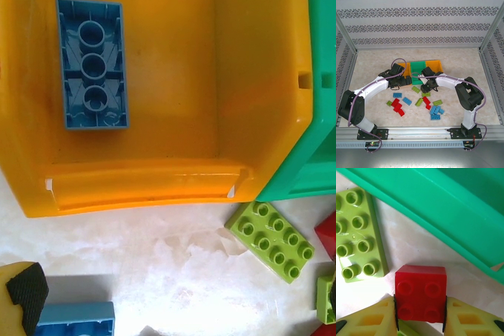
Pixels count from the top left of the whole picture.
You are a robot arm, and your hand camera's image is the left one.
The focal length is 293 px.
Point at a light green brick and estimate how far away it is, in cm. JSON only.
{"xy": [271, 240], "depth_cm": 19.7}
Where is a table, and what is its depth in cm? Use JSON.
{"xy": [174, 266], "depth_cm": 18.9}
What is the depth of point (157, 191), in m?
0.144
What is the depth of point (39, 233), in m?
0.165
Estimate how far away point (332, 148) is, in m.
0.216
